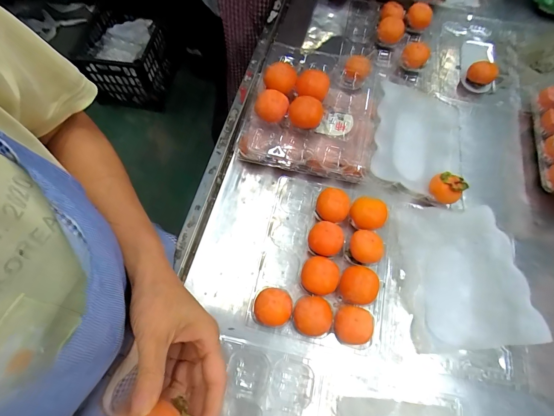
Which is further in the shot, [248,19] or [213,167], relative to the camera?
[248,19]

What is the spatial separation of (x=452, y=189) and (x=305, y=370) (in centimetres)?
32.4

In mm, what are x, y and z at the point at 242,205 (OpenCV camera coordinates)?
(-54, -4, 495)

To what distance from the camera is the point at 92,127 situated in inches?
13.60

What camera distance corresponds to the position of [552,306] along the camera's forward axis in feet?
1.462

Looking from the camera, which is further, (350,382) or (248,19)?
(248,19)

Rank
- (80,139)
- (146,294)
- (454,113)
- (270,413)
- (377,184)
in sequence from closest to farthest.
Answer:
1. (146,294)
2. (80,139)
3. (270,413)
4. (377,184)
5. (454,113)

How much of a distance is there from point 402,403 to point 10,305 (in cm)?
41.3

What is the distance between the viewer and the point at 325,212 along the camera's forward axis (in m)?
0.460

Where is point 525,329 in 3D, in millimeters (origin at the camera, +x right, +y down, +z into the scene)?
(313, 153, 396)

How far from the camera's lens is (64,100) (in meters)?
0.294

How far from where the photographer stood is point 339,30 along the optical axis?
67.2 cm

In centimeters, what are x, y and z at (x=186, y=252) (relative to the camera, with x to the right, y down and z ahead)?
(-12.6, 6.2, 43.8)

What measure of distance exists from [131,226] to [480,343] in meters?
0.442

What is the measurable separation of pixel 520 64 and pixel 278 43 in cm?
48.3

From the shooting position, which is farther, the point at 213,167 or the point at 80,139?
the point at 213,167

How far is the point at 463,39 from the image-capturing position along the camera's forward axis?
647mm

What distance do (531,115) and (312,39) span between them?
435mm

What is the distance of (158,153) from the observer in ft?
5.135

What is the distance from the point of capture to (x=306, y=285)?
0.422 m

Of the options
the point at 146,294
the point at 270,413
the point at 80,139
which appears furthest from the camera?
the point at 270,413

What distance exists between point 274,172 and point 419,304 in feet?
0.949

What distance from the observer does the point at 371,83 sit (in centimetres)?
55.6
